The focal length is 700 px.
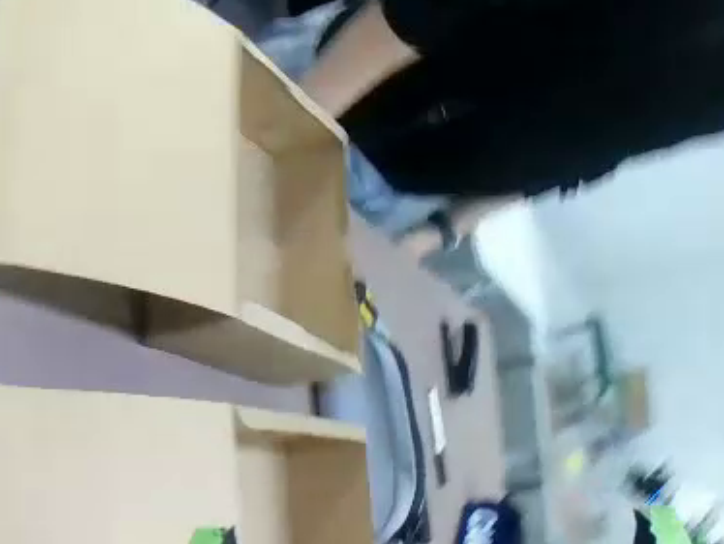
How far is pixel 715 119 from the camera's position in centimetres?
75.0

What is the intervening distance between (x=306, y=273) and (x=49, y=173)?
11.82 inches

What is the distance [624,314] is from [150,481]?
11.458 feet

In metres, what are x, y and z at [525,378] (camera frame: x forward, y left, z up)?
(1.991, -0.477, -0.308)

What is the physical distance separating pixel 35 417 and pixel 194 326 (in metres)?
0.155

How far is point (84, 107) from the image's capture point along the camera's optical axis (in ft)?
1.354

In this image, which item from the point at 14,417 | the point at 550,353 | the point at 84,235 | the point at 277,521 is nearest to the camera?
the point at 14,417

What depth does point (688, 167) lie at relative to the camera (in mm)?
2932

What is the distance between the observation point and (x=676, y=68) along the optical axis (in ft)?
2.270

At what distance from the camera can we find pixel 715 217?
3.199 m

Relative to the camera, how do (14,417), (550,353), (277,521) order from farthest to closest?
(550,353), (277,521), (14,417)

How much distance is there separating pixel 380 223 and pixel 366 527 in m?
0.531

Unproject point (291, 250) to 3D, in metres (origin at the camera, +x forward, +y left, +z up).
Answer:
(0.661, 0.067, 0.021)

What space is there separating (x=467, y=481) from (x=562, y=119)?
0.554 m

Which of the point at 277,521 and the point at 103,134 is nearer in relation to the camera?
the point at 103,134

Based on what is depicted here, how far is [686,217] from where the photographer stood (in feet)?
10.556

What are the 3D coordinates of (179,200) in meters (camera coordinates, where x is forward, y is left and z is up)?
(0.442, 0.118, 0.047)

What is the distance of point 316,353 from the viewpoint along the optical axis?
533mm

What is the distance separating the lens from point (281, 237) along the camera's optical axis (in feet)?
2.193

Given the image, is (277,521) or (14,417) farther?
(277,521)

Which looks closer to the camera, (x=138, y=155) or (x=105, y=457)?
(x=105, y=457)

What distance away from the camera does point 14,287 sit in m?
0.391

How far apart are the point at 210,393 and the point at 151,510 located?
18.2 cm
